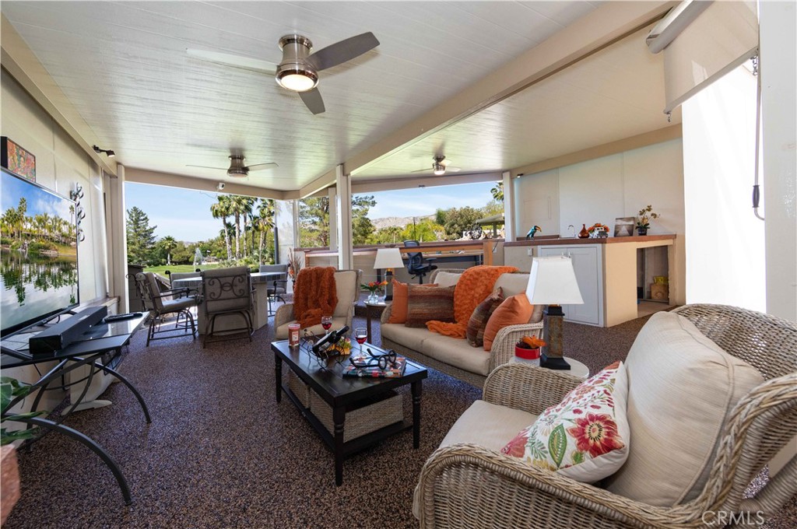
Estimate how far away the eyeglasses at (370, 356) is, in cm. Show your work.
Edge pixels: (350, 356), (397, 359)
True size parallel to the image plane ≈ 27.7 cm
Size in the image = √((397 − 350)² + (359 − 356)²) = 47 px
Focal length ≈ 340 px
Distance = focal length × true size ÷ size in the image = 340 × 27.7 ÷ 47 = 200.4 cm
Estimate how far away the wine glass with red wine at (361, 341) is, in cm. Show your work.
Edge pixels: (358, 327), (362, 352)
True size parallel to the image plane ≈ 18.0 cm
Size in the image = √((362 − 358)² + (352 − 327)²) = 25 px
Distance = focal length × true size ÷ size in the image = 340 × 18.0 ÷ 25 = 244.8 cm
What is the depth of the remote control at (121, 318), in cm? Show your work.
Edge pixels: (104, 320), (142, 314)
True size parallel to the image plane ≈ 32.0 cm
Size in the image = √((142 − 104)² + (320 − 314)²) = 38 px
Distance = focal length × true size ÷ size in the image = 340 × 32.0 ÷ 38 = 286.3 cm
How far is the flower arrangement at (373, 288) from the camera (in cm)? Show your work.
Edge pixels: (360, 286), (386, 285)
True size parallel to the image plane ≈ 31.5 cm
Size in the image = √((386 − 360)² + (286 − 285)²) = 26 px
Distance = focal length × true size ÷ size in the image = 340 × 31.5 ÷ 26 = 411.9 cm
